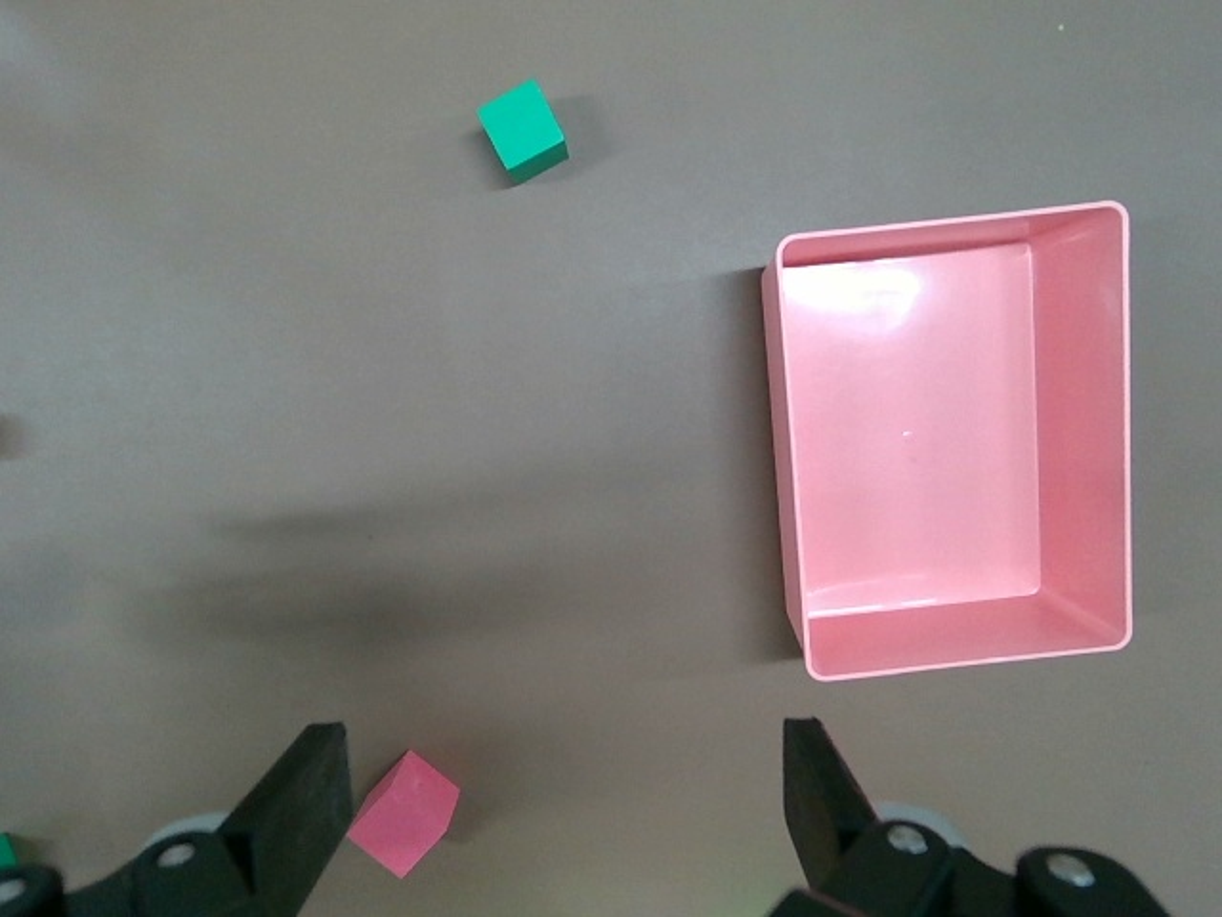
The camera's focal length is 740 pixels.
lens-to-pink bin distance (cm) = 60.5
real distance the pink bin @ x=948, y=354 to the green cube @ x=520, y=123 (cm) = 38.4
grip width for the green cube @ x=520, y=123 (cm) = 4.8
